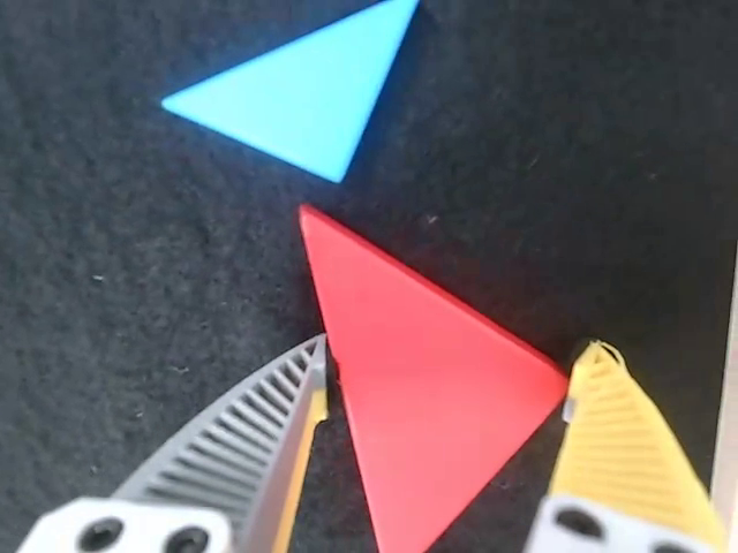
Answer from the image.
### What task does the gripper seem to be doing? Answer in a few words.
Grasping a red triangle

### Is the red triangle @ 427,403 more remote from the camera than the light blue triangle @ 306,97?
Yes.

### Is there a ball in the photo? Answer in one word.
No

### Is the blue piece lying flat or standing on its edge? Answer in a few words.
Lying flat

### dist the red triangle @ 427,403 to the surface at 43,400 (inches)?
About 3.4 in.

